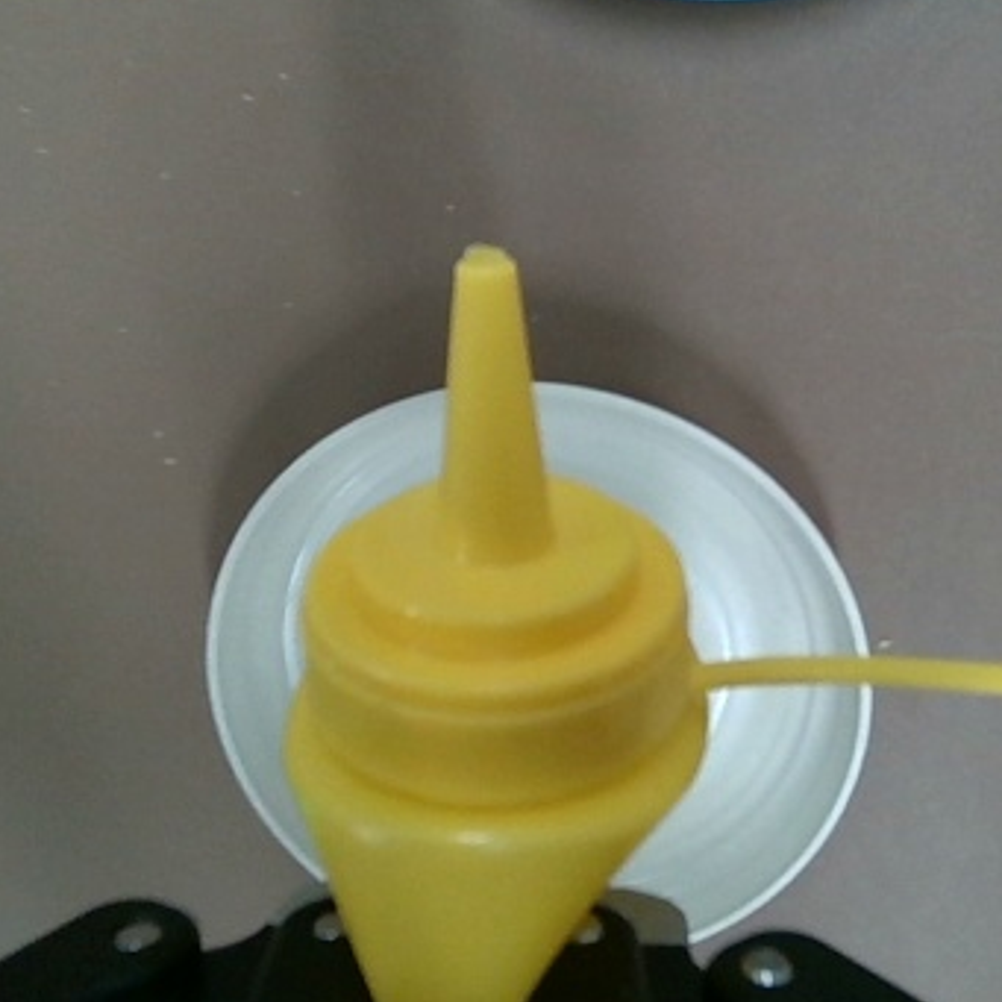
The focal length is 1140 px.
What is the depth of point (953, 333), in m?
0.320
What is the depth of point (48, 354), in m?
0.348
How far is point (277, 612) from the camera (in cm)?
35.4
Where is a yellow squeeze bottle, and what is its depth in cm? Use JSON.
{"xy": [501, 706], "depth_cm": 9.6}
